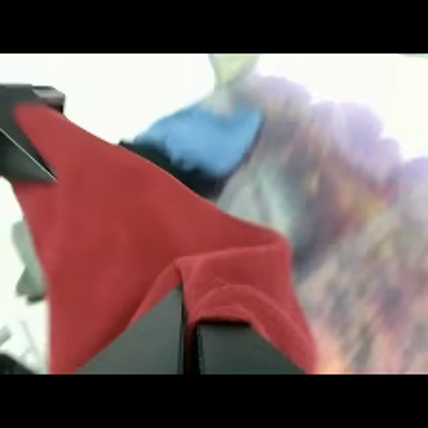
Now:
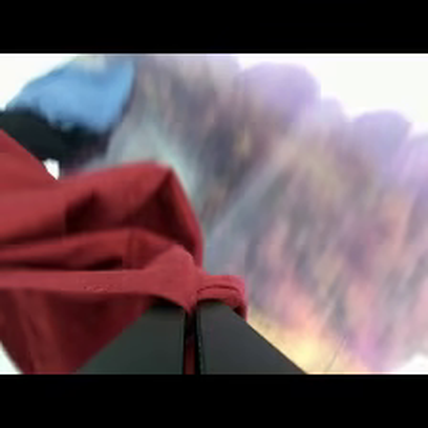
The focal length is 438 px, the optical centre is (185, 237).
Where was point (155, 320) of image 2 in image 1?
on the gripper
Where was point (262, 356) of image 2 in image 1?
on the gripper
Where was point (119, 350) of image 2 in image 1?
on the gripper
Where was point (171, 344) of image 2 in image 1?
on the gripper
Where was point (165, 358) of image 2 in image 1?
on the gripper
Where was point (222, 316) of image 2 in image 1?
on the gripper
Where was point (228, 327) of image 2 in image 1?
on the gripper
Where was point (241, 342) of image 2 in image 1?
on the gripper
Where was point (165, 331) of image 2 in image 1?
on the gripper
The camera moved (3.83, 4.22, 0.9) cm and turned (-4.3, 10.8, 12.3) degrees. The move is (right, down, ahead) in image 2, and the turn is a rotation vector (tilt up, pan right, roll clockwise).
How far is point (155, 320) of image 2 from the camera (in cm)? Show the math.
Same point in image 1: it moves with the camera, so can't triangulate
Depth ≈ 15.5 cm
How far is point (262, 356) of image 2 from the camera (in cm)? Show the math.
Same point in image 1: it moves with the camera, so can't triangulate
Depth ≈ 13.0 cm
